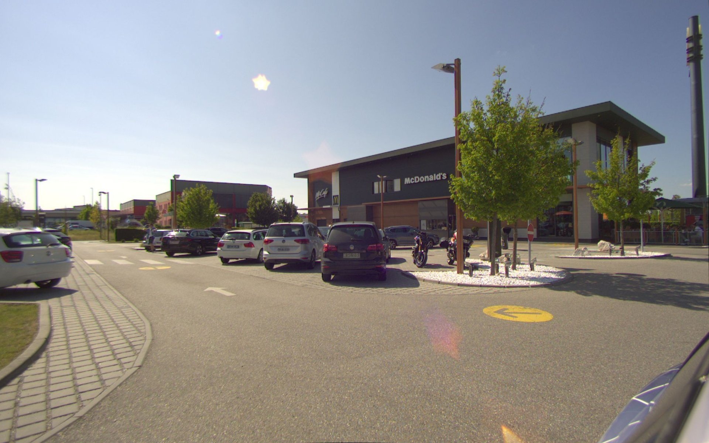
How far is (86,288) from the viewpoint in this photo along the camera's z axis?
29.4 feet

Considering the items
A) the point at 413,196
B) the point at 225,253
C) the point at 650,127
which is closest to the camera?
the point at 225,253

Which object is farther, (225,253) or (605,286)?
(225,253)

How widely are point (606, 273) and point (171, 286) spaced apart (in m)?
11.6

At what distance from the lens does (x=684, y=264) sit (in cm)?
1234

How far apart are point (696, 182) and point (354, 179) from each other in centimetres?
3408

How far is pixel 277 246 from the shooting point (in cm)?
1256

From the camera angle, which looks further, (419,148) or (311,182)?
(311,182)

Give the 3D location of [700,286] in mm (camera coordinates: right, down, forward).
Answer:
(7792, 1487, 8149)

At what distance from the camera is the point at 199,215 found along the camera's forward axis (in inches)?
1241

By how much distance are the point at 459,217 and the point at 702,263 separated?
916 centimetres

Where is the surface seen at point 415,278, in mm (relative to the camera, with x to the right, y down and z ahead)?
(1775, 1588, 9845)

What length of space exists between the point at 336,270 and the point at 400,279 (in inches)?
72.7

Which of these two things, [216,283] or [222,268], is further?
[222,268]

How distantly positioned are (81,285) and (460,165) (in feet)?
33.1

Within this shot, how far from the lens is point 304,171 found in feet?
175

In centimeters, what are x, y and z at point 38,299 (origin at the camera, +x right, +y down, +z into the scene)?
(-628, 161, 740)

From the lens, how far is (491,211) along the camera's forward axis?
9.60 metres

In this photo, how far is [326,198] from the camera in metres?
52.2

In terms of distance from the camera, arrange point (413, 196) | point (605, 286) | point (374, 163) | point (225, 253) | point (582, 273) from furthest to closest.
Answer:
point (374, 163) > point (413, 196) > point (225, 253) > point (582, 273) > point (605, 286)

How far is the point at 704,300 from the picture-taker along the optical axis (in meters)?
6.76

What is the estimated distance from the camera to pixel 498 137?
29.5 feet

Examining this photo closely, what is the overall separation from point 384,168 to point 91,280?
35.6 metres
